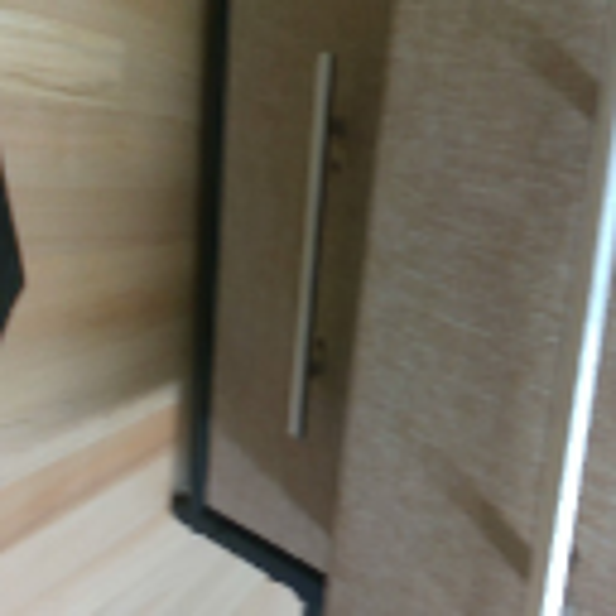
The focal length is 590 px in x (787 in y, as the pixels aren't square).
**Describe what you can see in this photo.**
The view is blurry and turned on its side, showing brownish furniture fronts with a slim metal bar fixed to one of them. Pale wood-look planks fill the left side, and a dark edge runs along the furniture. A bright metallic strip runs down the right side.

**Pick the farther one: the point at x=257, y=190 or the point at x=541, y=382. Reply in plain English.**
Between the point at x=541, y=382 and the point at x=257, y=190, the one that lies farther from the camera is the point at x=257, y=190.

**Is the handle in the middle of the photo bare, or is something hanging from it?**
It is bare.

**From this vantage point, how far off is the silver bar handle at x=310, y=243? Reply in plain English.**
Looking through the camera, the silver bar handle at x=310, y=243 is about 44.7 cm away.

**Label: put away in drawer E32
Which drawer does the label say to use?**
Drawer E32

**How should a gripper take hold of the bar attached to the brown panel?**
Close the fingers around the bar between its two mounts.

